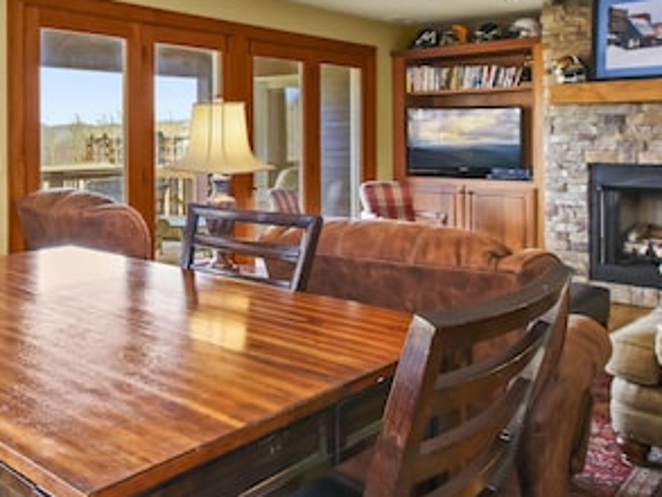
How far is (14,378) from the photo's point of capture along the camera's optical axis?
3.46 feet

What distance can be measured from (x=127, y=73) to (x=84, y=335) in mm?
3292

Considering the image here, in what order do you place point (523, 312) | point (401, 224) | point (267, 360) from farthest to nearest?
point (401, 224) → point (267, 360) → point (523, 312)

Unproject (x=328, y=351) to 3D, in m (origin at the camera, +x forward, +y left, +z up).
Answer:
(1.30, 0.01, -0.18)

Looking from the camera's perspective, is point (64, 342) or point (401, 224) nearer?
point (64, 342)

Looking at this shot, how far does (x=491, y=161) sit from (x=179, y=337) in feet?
19.1

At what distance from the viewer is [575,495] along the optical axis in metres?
2.81

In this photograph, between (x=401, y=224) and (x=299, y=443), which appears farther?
(x=401, y=224)

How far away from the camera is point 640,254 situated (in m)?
6.15

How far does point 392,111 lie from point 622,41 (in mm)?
2051

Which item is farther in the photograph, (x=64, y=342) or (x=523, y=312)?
(x=64, y=342)

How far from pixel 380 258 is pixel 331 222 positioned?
0.23 m

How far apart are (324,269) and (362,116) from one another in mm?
4513

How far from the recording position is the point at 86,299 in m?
1.59

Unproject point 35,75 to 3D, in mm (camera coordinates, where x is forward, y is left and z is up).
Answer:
(3609, 1680, 978)

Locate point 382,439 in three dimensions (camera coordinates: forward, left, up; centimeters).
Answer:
(90, -5, -23)

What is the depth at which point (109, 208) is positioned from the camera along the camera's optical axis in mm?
2943

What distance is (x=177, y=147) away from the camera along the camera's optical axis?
4.67 metres

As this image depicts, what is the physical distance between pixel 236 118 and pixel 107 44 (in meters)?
1.40

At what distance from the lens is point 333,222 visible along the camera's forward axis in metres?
2.40

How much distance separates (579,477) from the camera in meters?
2.96

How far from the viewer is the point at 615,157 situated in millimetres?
6009

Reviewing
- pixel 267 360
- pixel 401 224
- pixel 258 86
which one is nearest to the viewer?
pixel 267 360
